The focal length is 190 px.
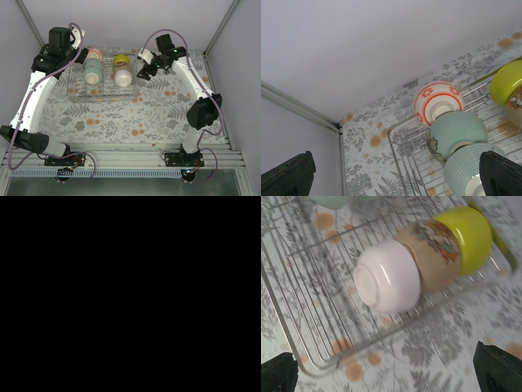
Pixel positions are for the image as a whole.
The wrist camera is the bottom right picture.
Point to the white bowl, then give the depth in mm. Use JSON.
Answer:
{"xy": [387, 281], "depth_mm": 231}

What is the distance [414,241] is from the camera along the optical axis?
0.793 ft

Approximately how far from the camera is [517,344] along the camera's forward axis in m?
0.342

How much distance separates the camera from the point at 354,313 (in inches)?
12.96

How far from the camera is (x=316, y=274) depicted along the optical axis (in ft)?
1.121

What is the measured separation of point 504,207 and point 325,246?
0.397 meters

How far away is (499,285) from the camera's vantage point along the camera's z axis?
1.212 feet

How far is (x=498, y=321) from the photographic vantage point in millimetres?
350

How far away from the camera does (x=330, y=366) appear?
303 mm

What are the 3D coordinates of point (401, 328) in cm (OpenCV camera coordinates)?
(1.7, 6.1, 33.0)

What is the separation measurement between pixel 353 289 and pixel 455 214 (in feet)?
0.674

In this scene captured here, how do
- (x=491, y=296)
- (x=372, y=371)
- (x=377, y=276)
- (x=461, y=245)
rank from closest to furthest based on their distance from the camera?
(x=377, y=276), (x=461, y=245), (x=372, y=371), (x=491, y=296)

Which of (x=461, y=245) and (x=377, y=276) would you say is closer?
(x=377, y=276)

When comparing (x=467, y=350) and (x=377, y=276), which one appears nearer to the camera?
(x=377, y=276)

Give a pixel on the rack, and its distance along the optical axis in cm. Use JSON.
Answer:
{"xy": [262, 273], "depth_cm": 33.3}

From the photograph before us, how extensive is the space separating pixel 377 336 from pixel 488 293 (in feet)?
0.744

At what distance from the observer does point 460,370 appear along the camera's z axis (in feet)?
1.053

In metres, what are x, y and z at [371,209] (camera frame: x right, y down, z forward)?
(-0.042, -0.179, 0.390)

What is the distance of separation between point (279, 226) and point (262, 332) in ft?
0.688
